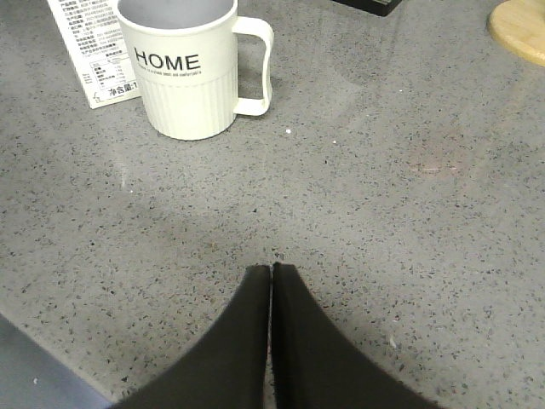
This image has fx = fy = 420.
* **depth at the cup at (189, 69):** 28.5 centimeters
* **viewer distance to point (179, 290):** 25.4 centimeters
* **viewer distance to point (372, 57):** 42.8 centimeters
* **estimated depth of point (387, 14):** 48.4 centimeters
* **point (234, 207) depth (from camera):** 29.6 centimeters
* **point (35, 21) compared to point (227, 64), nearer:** point (227, 64)
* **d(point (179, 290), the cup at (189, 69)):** 14.6 centimeters
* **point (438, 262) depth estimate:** 27.3 centimeters
